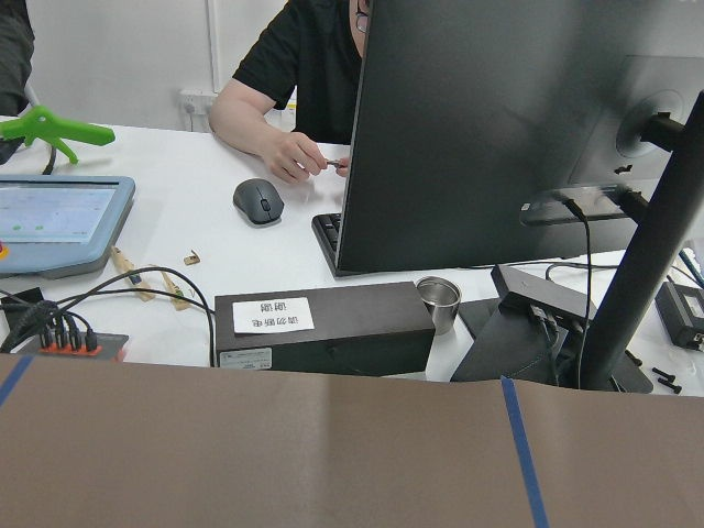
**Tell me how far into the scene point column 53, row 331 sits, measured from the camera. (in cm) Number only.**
51.7

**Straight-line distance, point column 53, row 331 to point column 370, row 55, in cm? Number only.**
41.6

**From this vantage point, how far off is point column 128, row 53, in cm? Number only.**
208.7

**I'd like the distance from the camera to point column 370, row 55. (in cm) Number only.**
35.3

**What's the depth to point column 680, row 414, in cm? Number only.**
42.9

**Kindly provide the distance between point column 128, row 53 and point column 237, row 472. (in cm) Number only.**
217.5

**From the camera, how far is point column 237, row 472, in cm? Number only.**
35.3

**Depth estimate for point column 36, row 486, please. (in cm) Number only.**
33.2

